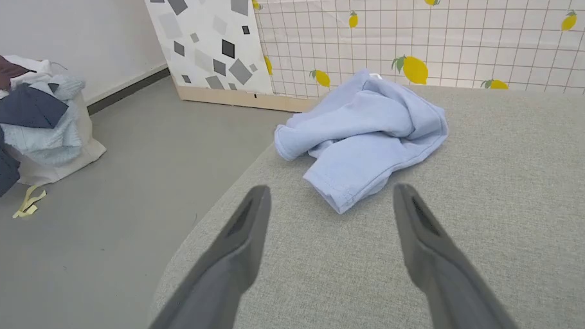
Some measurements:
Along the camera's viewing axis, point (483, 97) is 0.45 m out.
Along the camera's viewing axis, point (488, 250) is 0.25 m out.
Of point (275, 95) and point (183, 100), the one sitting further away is point (183, 100).
